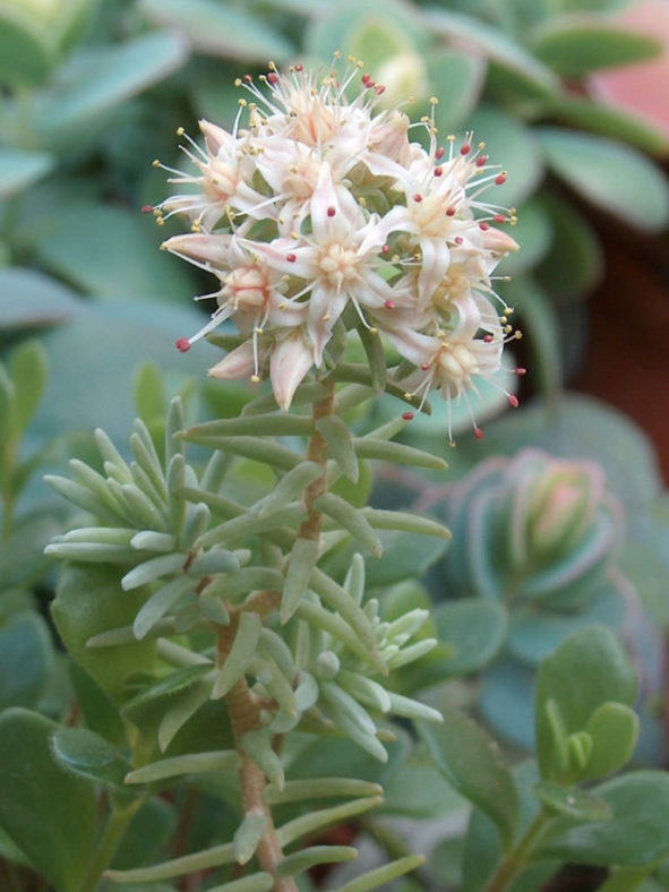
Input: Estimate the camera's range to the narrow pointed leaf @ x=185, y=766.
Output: Approx. 0.127 m
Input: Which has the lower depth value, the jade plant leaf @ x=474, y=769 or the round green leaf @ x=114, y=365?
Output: The jade plant leaf
